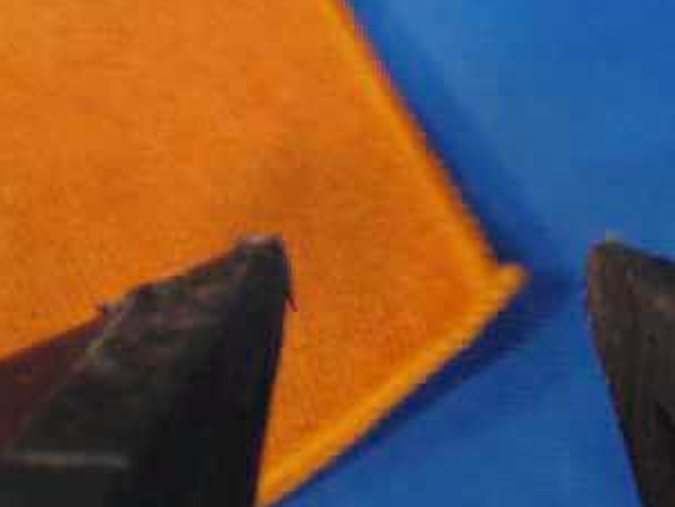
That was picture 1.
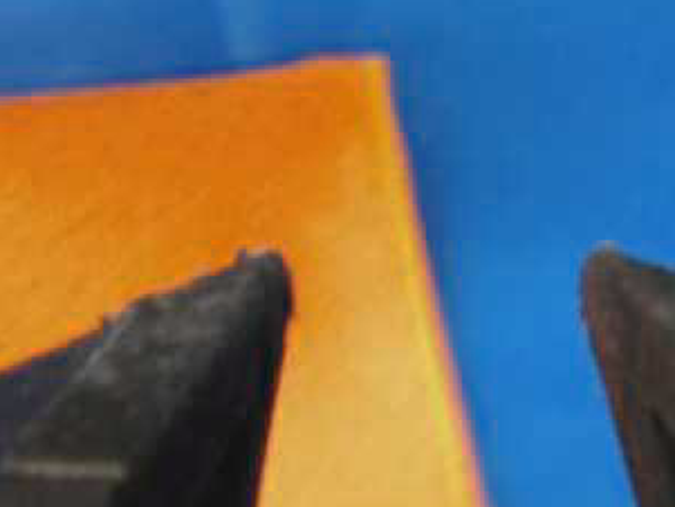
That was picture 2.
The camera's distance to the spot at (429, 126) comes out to thirty-four centimetres.
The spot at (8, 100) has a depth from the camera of thirty-two centimetres.
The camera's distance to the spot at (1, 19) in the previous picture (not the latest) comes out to twenty-four centimetres.
